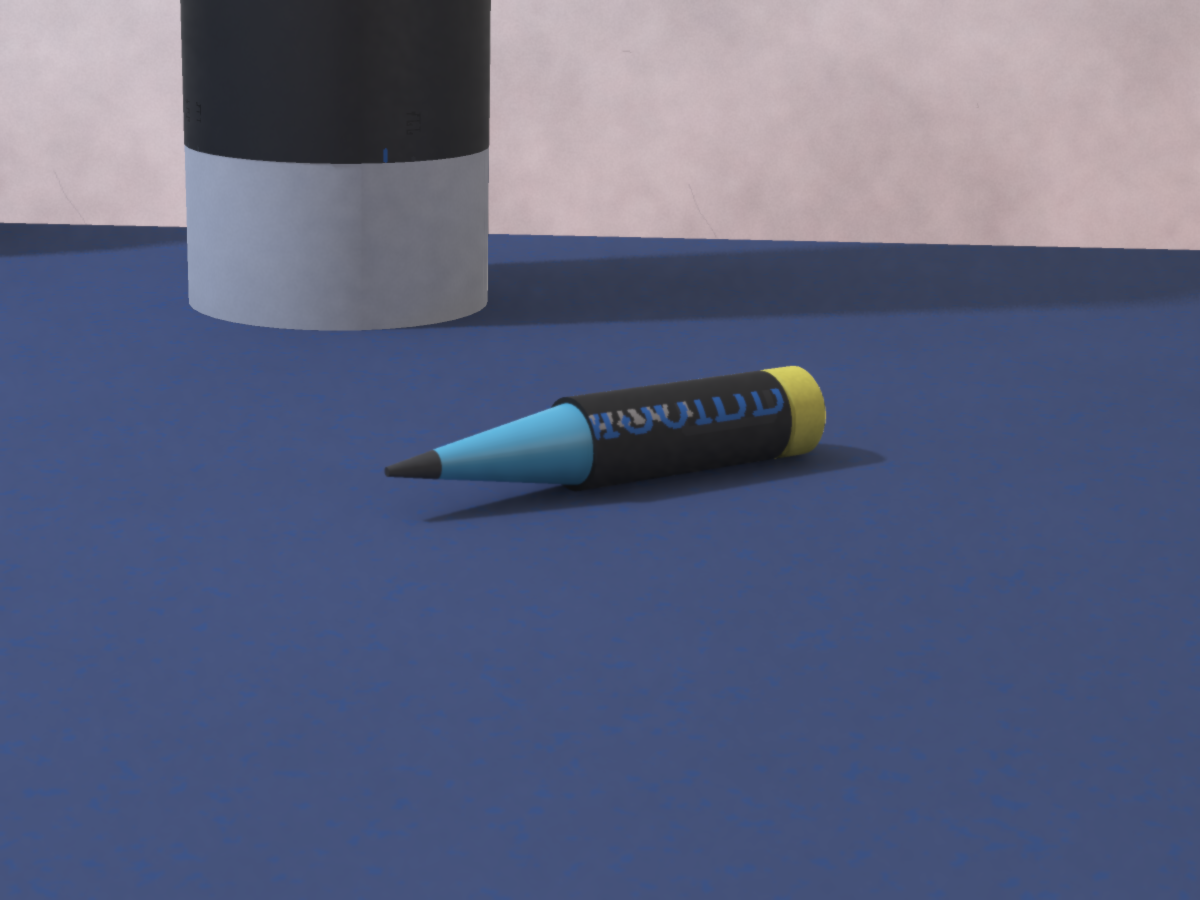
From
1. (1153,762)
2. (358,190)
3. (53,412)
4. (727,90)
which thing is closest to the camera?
(1153,762)

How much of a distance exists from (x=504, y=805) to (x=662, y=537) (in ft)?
0.364

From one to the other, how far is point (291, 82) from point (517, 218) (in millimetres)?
341

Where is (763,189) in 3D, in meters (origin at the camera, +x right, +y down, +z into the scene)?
(0.063, -0.101, 0.839)

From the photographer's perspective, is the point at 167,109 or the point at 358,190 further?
the point at 167,109

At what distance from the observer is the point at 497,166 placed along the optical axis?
83.7cm

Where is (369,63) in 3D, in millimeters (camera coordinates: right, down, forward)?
(-54, -90, 504)

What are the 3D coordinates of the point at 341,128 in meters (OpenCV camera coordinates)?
(-0.060, -0.075, 0.507)

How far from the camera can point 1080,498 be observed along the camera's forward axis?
1.294 feet

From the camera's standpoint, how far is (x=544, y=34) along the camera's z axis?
0.824 metres

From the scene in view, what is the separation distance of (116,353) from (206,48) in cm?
7.9

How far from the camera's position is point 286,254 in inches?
20.28

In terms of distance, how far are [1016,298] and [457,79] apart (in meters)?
0.164

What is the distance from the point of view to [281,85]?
0.505 meters

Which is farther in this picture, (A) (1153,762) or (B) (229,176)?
(B) (229,176)

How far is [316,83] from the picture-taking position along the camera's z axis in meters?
0.504

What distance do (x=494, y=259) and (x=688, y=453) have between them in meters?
0.233

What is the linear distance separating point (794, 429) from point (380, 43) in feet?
0.520

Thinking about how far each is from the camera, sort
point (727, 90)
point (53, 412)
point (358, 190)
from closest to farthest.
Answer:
point (53, 412)
point (358, 190)
point (727, 90)

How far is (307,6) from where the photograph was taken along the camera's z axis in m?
0.499

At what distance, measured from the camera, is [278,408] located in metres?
0.445

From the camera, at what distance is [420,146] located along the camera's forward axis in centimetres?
51.5

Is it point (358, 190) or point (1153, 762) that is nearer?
point (1153, 762)
